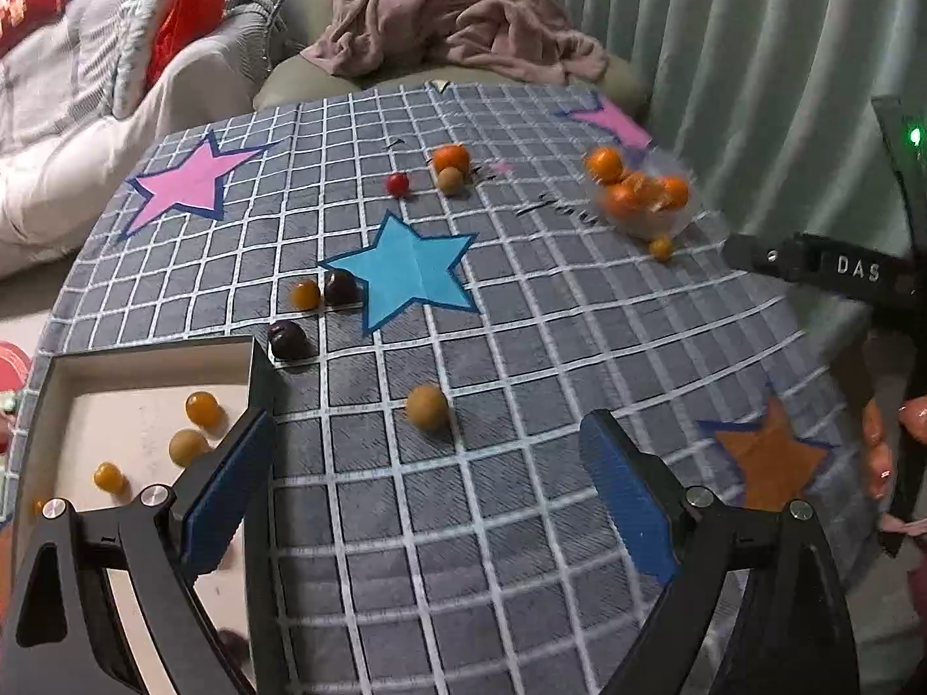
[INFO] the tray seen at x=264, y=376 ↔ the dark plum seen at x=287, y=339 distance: 3 cm
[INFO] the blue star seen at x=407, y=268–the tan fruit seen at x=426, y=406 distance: 13 cm
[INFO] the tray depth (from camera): 24 cm
